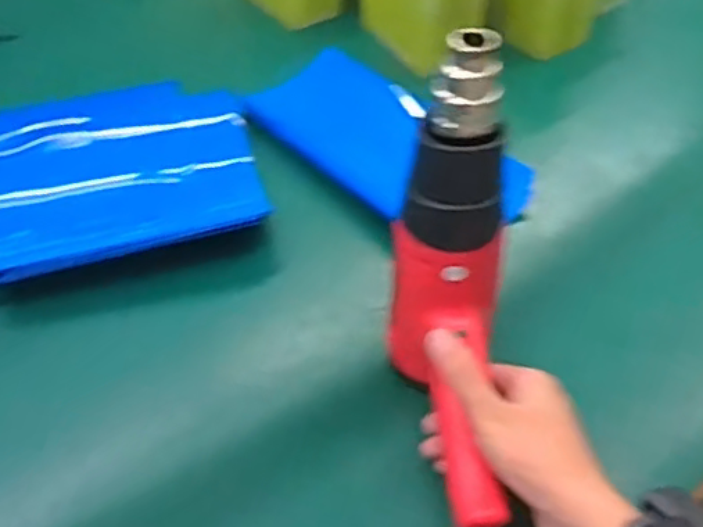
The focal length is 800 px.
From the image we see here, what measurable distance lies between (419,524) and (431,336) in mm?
139

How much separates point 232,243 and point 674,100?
0.532 metres

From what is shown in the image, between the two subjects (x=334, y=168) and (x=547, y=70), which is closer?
(x=334, y=168)

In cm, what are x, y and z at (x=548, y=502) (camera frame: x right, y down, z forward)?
(10.9, 13.3, 44.3)

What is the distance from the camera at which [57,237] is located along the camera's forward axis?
2.252 ft

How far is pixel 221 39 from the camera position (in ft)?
3.100

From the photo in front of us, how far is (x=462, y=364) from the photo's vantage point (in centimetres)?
47.8

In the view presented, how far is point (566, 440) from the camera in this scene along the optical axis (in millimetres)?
463

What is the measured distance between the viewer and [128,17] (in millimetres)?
961

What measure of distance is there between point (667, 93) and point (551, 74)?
138mm

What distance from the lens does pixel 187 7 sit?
0.973 m

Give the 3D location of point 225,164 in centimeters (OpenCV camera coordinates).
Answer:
(-11.8, -9.3, 74.6)

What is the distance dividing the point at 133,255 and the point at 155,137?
127 millimetres

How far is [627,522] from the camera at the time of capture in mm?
420

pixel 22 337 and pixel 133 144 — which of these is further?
pixel 133 144

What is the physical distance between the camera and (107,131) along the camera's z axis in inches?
29.30

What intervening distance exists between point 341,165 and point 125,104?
0.216 meters

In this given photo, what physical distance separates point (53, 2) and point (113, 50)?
0.350 ft

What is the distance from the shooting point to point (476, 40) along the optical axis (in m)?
0.419

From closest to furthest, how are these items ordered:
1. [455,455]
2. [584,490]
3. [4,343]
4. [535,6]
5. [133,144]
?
[584,490]
[455,455]
[4,343]
[133,144]
[535,6]

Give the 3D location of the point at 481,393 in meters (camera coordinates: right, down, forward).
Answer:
(0.077, 0.077, 0.475)

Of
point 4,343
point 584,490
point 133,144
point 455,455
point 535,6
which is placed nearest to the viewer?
point 584,490

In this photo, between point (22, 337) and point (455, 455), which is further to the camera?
point (22, 337)
